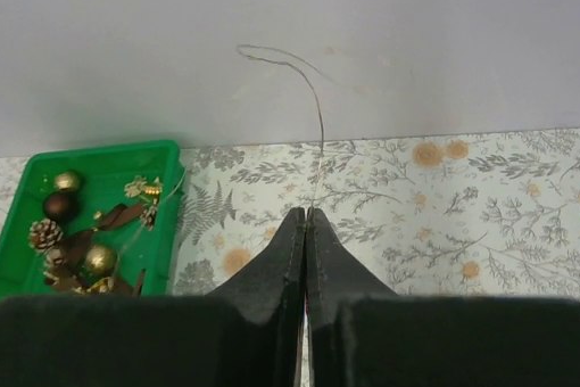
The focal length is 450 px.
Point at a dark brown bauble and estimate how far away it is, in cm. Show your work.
Position in the image: (60, 206)
Edge pixels: (61, 191), (61, 222)
Size in pixels = 222 − 191 = 31 px
Real size ≈ 4.5 cm
Depth = focal length × real size / size in pixels = 450 × 4.5 / 31 = 65.3 cm
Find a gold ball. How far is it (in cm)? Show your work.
Position in the image: (101, 257)
Edge pixels: (87, 253), (113, 267)
Size in pixels = √((113 − 87)² + (267 − 253)²) = 30 px
Real size ≈ 3.8 cm
Depth = focal length × real size / size in pixels = 450 × 3.8 / 30 = 57.0 cm
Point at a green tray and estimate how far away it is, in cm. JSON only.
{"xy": [106, 169], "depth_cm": 67.8}
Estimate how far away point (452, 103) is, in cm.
55.2
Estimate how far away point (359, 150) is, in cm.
63.2
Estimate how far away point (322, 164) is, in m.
0.632
